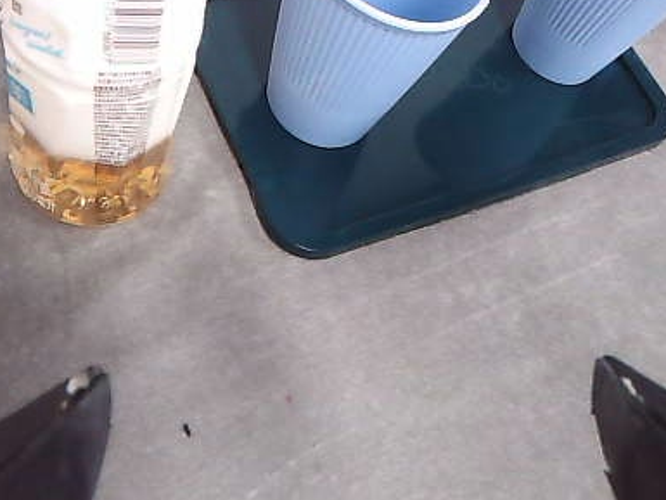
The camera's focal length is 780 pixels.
Operator: Does reaching the tray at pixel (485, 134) mean moving the hand left or right? Tell me briefly.
Robot: Easy: right.
Operator: What distance separates the tray from the camera? Answer in a sentence.
Robot: I'd say 41.2 cm.
